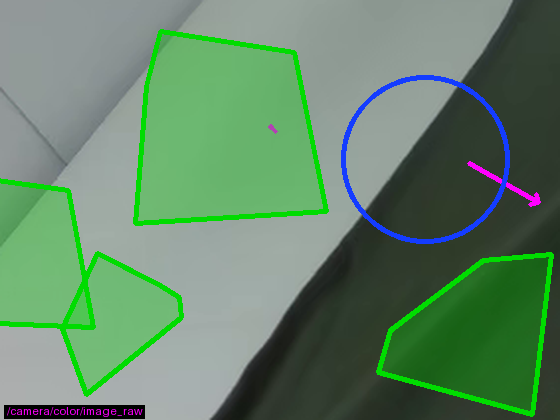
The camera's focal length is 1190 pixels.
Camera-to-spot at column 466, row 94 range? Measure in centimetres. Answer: 64.0
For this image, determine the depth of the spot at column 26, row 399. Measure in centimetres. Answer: 70.1
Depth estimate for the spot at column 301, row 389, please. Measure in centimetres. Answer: 52.5
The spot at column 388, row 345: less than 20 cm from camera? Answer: No.
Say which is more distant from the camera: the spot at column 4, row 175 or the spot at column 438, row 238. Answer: spot at column 4, row 175
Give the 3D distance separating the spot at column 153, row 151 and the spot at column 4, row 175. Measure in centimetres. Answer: 18.3
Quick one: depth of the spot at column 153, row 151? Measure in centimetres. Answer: 89.7
